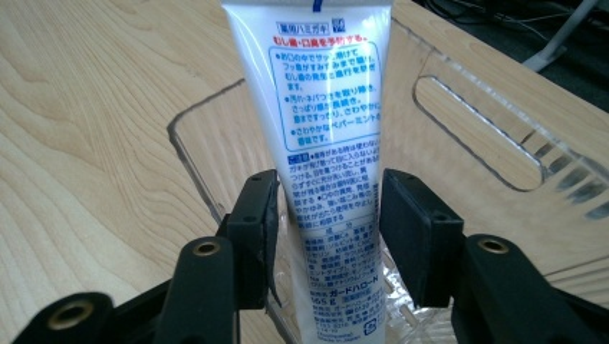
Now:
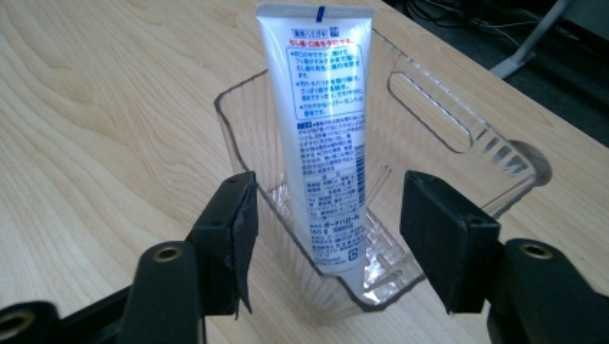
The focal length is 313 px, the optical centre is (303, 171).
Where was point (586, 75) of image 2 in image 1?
out of view
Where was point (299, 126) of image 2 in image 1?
[291, 160]
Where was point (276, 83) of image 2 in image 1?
[256, 99]
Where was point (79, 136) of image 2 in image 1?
[49, 160]
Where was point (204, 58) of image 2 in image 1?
[197, 64]
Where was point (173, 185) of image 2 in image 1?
[151, 217]
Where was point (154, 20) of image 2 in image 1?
[144, 25]
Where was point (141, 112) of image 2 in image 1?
[121, 129]
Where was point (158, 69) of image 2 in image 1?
[144, 79]
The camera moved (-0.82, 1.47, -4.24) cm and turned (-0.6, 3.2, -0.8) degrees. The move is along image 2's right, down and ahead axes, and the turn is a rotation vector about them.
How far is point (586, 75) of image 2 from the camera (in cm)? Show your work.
In image 1: out of view, so can't triangulate
Depth ≈ 132.1 cm
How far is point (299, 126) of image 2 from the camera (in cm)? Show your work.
In image 1: (291, 160)
Lens distortion: small
Without the rotation = (291, 160) rotated by (0.6, -3.2, 0.8) degrees = (274, 156)
Shift in y = 156 - 126 = 30 px
Pixels from centre = 156 - 171 = -15 px
Depth = (focal length * move down - pixels from centre * move ahead) / shift = (313 * 1.47 - (-15) * (-4.24)) / 30 = (460.11 - 63.6) / 30 = 396.51 / 30 = 13.2 cm
